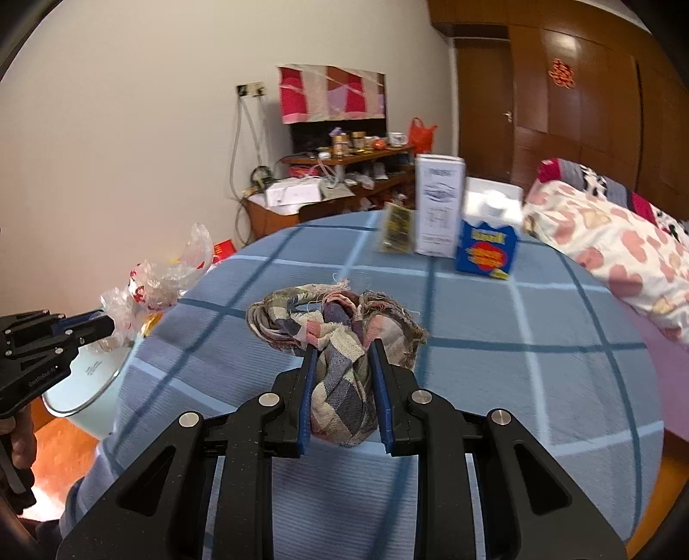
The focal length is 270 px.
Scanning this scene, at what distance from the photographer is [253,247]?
39.2cm

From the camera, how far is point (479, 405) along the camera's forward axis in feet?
0.549

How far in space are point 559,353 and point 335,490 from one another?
0.744 feet

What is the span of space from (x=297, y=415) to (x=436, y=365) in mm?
166

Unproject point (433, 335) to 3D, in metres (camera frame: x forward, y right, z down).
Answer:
(0.232, 0.086, 0.049)

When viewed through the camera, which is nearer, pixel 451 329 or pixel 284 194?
pixel 451 329

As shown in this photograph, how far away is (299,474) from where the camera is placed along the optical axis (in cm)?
14.0

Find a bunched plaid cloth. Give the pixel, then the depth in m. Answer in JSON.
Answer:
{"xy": [340, 328], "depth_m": 0.118}

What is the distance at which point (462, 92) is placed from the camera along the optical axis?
2.821 m

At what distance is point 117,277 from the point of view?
1003 millimetres

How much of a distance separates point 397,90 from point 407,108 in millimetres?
260

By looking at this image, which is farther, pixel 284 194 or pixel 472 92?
pixel 472 92

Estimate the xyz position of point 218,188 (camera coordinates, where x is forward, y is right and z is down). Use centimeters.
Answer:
(129.3, -67.2, -51.9)

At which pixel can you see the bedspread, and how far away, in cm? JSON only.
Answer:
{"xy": [495, 345], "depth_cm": 21.1}

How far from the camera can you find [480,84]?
99.74 inches

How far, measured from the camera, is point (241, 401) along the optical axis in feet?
0.621

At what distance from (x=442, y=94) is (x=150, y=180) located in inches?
137.01

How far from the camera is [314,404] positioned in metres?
0.093

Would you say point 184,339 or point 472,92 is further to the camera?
point 472,92
